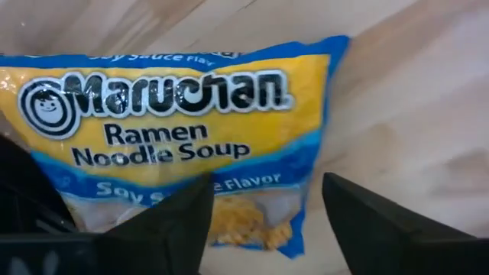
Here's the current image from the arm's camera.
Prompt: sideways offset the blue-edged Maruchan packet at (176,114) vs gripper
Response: left: 34 millimeters

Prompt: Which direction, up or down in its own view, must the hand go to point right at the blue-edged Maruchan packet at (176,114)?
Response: up

